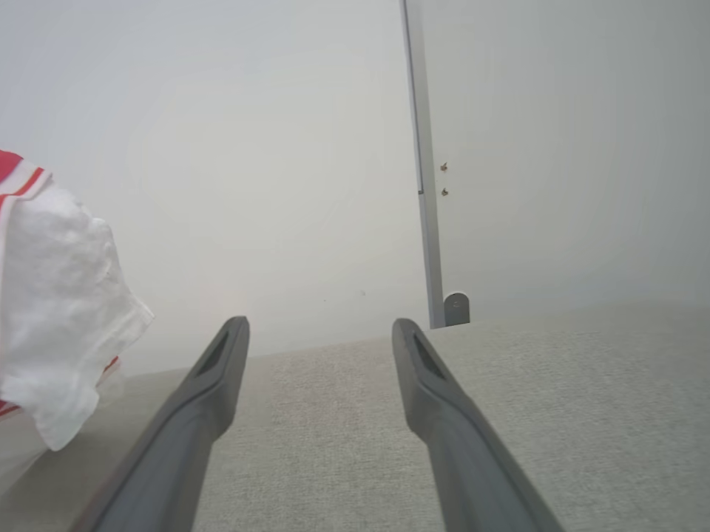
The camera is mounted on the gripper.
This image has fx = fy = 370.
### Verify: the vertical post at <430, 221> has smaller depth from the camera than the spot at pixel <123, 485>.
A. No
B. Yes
A

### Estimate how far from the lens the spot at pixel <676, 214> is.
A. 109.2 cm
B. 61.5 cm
B

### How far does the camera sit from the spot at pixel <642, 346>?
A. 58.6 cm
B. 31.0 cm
B

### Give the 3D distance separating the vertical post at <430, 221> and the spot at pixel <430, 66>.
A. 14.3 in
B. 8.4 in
B

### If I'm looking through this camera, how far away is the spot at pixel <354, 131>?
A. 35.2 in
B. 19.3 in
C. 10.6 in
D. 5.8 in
B

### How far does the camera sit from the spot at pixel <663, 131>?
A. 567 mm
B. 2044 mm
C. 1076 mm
A

